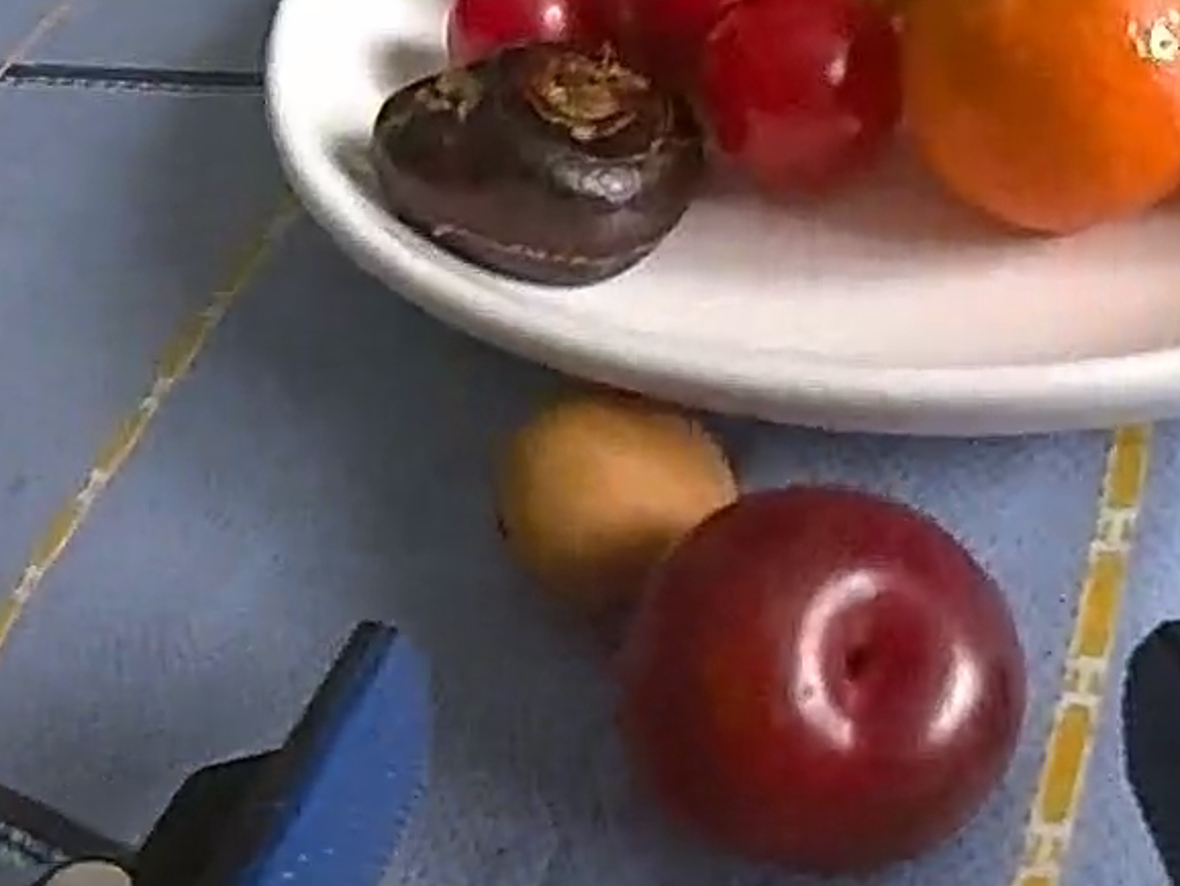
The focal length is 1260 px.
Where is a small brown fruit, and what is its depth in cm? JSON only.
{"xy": [611, 497], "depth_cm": 13.6}
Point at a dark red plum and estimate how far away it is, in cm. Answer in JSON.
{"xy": [821, 680], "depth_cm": 10.7}
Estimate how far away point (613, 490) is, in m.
0.136
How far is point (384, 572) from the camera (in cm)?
16.5
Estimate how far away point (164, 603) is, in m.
0.168
